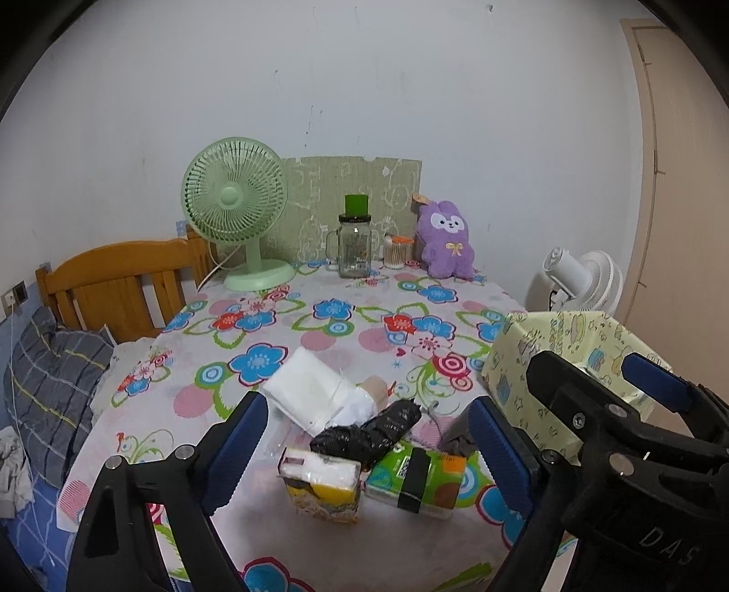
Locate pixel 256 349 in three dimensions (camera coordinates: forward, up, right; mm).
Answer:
(386, -45, -161)

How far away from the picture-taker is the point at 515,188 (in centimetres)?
70.8

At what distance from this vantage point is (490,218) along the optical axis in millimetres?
749

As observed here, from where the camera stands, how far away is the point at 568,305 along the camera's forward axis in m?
0.72

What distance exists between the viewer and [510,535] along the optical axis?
15.5 centimetres

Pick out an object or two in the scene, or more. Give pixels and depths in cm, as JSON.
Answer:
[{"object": "white pack", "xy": [310, 387], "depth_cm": 25.2}, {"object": "crumpled black bag", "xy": [369, 432], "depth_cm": 20.9}, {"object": "green fan", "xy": [234, 213], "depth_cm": 45.3}, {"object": "flowered tablecloth", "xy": [318, 328], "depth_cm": 44.1}, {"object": "green lid", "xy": [356, 205], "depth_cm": 57.4}, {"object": "yellow tissue pack", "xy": [321, 487], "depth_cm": 14.4}]

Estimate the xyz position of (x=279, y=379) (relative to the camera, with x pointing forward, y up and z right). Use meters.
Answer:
(0.239, -0.055, -0.078)

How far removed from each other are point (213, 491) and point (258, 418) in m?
0.04

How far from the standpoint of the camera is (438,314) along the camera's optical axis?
488 millimetres

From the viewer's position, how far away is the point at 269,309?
0.50 metres

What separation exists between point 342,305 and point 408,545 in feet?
1.34

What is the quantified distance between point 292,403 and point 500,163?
82.7 centimetres

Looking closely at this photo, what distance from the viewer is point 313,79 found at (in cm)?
51.0

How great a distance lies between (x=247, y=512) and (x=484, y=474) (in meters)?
0.21

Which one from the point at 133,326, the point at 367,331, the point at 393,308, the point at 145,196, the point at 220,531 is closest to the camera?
the point at 220,531

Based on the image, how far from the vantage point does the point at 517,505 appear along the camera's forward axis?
0.06 metres

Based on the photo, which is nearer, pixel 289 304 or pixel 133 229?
pixel 289 304

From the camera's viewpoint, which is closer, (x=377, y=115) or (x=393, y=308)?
(x=393, y=308)
